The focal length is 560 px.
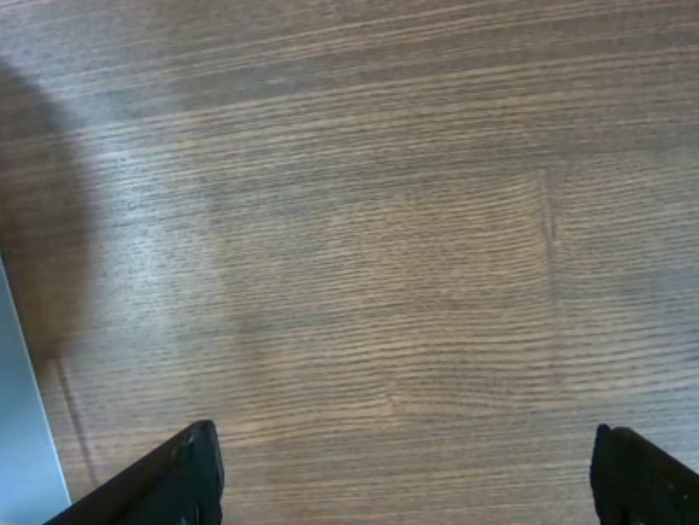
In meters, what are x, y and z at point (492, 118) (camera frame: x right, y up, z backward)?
(0.060, 0.060, -0.226)

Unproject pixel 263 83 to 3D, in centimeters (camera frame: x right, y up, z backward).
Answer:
(-3.6, 7.7, -24.3)

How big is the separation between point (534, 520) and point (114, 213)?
232 millimetres

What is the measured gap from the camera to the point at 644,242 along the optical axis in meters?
0.220

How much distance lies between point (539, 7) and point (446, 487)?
0.210m

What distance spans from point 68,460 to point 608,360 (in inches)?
9.93

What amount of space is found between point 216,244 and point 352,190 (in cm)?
6.5

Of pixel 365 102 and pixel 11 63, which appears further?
pixel 11 63

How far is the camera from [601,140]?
21.9 centimetres

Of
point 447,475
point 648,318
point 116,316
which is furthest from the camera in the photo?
point 116,316

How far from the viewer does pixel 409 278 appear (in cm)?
24.1

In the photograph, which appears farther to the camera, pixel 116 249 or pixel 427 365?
pixel 116 249

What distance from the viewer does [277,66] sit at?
9.49 inches

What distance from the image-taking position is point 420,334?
0.243m

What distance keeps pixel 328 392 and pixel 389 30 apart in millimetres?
159

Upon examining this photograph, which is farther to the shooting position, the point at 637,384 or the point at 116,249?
the point at 116,249

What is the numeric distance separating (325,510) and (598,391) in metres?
0.134

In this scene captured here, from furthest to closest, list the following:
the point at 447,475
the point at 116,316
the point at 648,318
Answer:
the point at 116,316
the point at 447,475
the point at 648,318

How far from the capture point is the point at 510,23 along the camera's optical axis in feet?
0.723

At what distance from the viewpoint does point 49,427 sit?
0.282 m

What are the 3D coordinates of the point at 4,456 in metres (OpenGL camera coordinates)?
(-0.161, -0.091, -0.289)

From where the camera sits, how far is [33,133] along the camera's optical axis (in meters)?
0.266

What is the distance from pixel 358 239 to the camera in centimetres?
24.4
